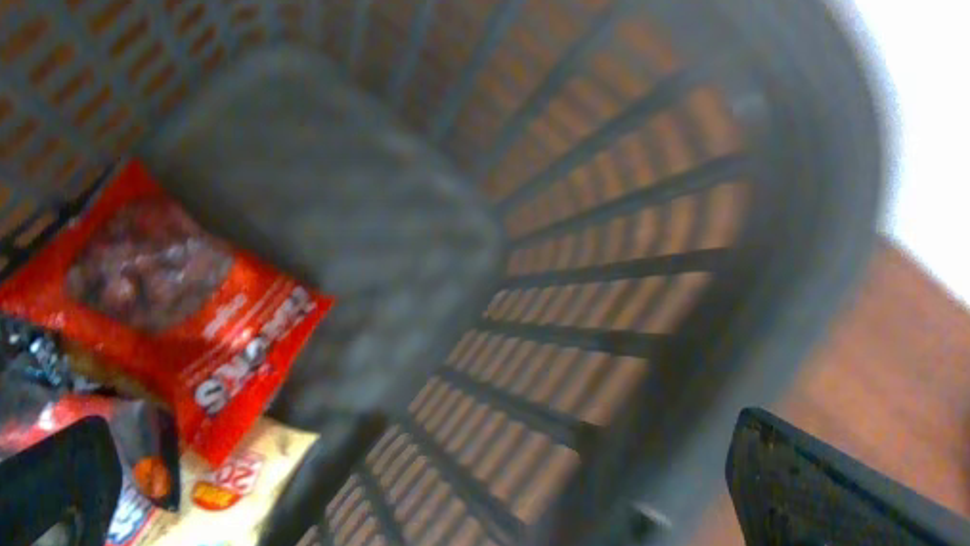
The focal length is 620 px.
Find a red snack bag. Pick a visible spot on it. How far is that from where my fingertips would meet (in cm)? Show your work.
Where the fingertips would meet: pixel (422, 447), depth ≈ 9.5 cm
Red snack bag: pixel (190, 318), depth ≈ 34.8 cm
Ahead = object depth − fingertip depth = 34.8 − 9.5 = 25.3 cm
Right of the fingertips ≈ -13.3 cm
Down from the fingertips ≈ 1.8 cm
Straight-line distance = √(ahead² + right² + down²) = √(25.3² + (-13.3)² + 1.8²) = 28.6 cm
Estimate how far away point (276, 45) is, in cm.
39.5
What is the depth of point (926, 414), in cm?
47.6
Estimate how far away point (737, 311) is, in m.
0.175
